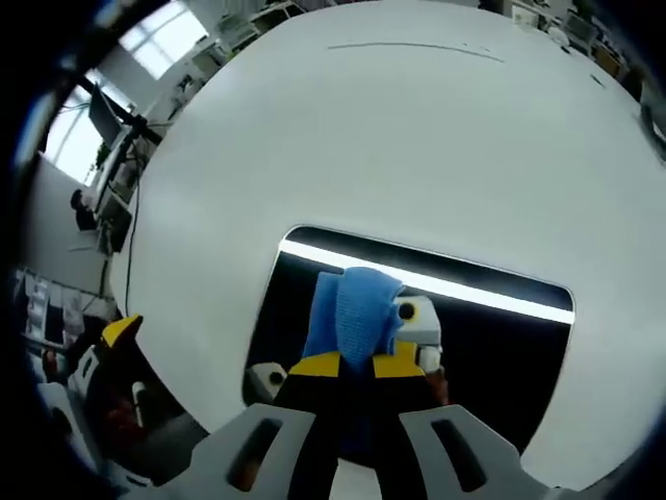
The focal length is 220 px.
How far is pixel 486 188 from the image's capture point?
0.453 feet

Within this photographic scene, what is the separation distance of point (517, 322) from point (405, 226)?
0.102 meters

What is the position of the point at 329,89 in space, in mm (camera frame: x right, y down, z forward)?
(-23, -204, 214)

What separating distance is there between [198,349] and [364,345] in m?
0.180

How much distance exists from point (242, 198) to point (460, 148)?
20.6 centimetres

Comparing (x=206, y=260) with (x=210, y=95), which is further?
(x=210, y=95)

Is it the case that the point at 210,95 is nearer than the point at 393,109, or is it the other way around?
the point at 393,109

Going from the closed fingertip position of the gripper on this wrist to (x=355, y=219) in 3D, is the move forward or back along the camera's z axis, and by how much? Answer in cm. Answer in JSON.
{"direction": "forward", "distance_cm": 3.0}

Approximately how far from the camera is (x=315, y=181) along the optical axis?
177mm

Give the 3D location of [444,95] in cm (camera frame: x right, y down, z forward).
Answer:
(10.3, -16.9, 17.1)

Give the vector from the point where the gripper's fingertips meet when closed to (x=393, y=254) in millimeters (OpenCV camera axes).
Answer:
(18, -55, 10)

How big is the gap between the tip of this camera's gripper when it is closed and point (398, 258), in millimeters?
57

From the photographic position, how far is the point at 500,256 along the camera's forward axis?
4.88 inches

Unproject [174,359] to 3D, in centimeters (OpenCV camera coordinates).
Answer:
(-20.2, 12.3, 17.4)

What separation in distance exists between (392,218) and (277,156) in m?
0.135

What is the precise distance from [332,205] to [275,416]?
0.144 metres

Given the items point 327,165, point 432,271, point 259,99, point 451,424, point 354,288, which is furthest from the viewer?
point 259,99

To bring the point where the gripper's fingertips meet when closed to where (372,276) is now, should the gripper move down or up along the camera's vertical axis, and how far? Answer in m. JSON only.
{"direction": "up", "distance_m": 0.044}

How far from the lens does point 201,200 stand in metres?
0.219

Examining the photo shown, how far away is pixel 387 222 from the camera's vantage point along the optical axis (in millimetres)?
151

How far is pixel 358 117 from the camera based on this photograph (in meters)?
0.187

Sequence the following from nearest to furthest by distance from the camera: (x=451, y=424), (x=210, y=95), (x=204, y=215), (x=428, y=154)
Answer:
1. (x=451, y=424)
2. (x=428, y=154)
3. (x=204, y=215)
4. (x=210, y=95)

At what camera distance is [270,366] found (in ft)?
0.460

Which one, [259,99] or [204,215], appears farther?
[259,99]

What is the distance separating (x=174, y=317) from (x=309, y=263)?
18.9 cm

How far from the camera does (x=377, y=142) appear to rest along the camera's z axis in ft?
0.565

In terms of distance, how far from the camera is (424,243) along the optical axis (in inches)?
5.55
